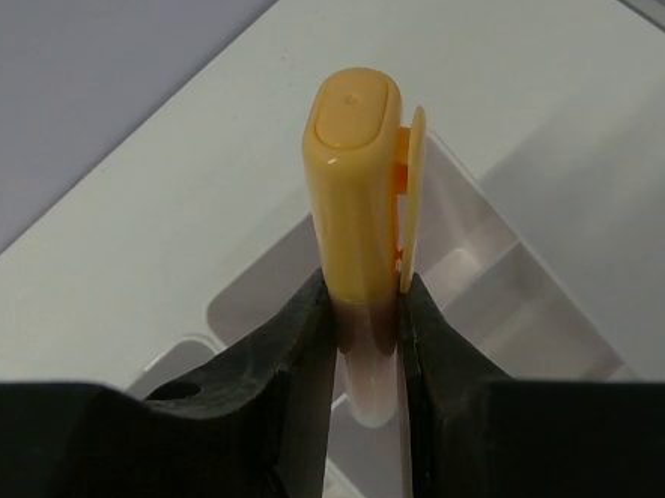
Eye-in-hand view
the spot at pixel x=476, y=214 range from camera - 209 mm
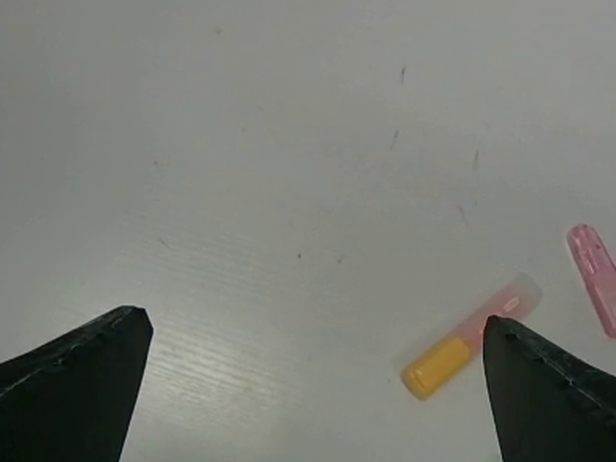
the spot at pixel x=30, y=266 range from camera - 393 mm
